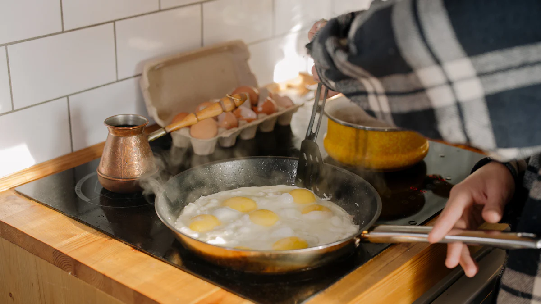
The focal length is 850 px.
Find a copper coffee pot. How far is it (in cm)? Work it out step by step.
Pixel: (136, 145)
Edge pixels: (97, 172), (244, 93)
Size in pixels = sqrt((244 - 97)**2 + (172 - 93)**2) = 167 px
Real size ~ 22.5 cm
Distance from the camera = focal length * real size / size in pixels = 850 * 22.5 / 167 = 114.5 cm
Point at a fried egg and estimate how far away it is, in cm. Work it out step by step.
Pixel: (266, 219)
Edge pixels: (178, 217), (359, 227)
Size in pixels = sqrt((359 - 178)**2 + (227 - 217)**2) = 181 px
Real size ~ 22.9 cm
Distance from the camera = focal length * real size / size in pixels = 850 * 22.9 / 181 = 107.5 cm
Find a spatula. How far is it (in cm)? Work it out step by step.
Pixel: (312, 152)
Edge pixels: (309, 188), (319, 83)
Size in pixels = sqrt((319 - 309)**2 + (188 - 83)**2) = 105 px
Real size ~ 14.5 cm
Distance from the camera = focal length * real size / size in pixels = 850 * 14.5 / 105 = 117.4 cm
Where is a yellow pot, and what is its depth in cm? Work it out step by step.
Pixel: (369, 139)
Edge pixels: (327, 123), (421, 160)
Size in pixels = sqrt((421 - 327)**2 + (160 - 123)**2) = 101 px
Real size ~ 14.9 cm
Distance from the camera = focal length * real size / size in pixels = 850 * 14.9 / 101 = 125.4 cm
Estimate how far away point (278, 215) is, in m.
1.090
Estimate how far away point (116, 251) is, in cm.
102.7
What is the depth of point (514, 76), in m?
0.822
